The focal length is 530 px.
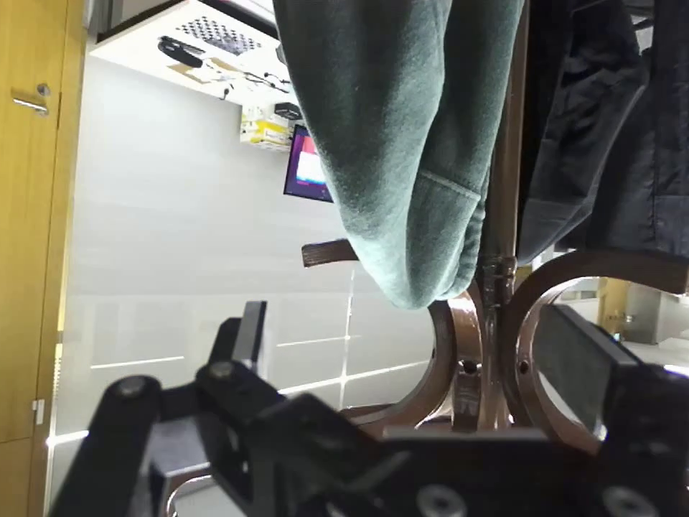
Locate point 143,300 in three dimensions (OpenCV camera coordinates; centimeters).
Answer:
(-78.5, 16.4, 198.8)

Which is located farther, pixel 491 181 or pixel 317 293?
pixel 317 293

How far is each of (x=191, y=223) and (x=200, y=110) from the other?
1.536ft

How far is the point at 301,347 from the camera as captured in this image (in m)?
2.568

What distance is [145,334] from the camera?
2003 millimetres

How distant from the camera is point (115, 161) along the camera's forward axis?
1899 millimetres

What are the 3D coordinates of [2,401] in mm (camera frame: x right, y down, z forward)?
(-1143, 479, 1677)

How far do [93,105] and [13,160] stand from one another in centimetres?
33.9

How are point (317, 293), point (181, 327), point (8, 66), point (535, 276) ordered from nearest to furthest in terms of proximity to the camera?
1. point (535, 276)
2. point (8, 66)
3. point (181, 327)
4. point (317, 293)

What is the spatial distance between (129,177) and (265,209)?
0.640 m

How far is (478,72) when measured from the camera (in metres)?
0.242

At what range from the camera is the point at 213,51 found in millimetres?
1624

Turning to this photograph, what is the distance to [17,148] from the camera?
1689 millimetres

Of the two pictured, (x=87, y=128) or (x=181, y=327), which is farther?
(x=181, y=327)

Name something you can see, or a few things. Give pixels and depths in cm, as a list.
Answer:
- hoodie (383, 143): 20.8 cm

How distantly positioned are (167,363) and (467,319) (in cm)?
194.3

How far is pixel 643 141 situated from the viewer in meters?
0.368

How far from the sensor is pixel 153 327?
2020 millimetres
